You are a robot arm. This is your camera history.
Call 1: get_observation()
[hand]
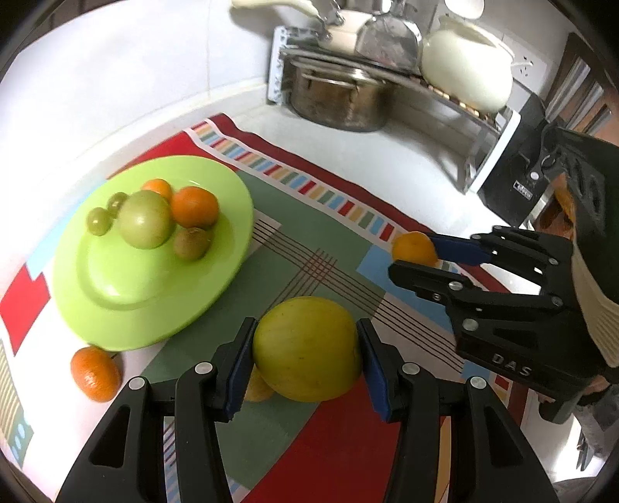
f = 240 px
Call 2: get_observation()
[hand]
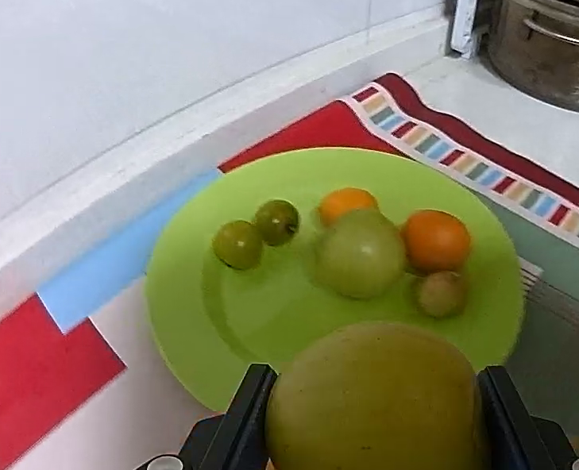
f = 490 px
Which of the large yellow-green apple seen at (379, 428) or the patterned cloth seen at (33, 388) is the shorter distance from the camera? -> The large yellow-green apple is closer to the camera.
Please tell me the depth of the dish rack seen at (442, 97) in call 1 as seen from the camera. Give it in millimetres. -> About 228 mm from the camera.
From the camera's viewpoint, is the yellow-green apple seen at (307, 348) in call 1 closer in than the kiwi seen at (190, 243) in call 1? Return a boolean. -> true
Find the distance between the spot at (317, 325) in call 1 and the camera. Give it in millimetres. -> Roughly 90 mm from the viewpoint.
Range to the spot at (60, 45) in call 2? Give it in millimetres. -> Maybe 246 mm.
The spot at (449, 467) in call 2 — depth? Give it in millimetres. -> Somewhere near 82 mm.
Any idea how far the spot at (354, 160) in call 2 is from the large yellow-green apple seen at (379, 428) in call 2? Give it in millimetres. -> Around 283 mm.
